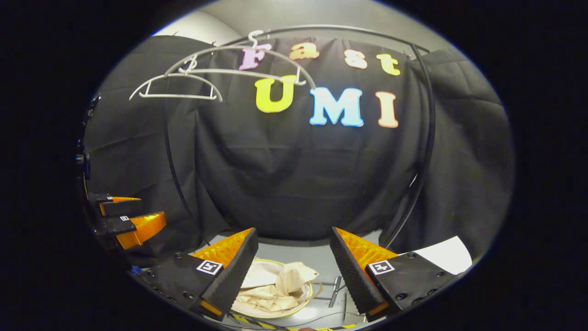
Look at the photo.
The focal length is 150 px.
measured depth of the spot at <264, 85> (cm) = 83.1
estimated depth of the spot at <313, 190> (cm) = 98.2
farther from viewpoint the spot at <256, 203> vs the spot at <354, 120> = spot at <256, 203>
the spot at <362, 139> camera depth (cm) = 86.3
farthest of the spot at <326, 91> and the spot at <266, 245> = spot at <266, 245>
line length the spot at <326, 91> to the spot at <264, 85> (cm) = 41.9
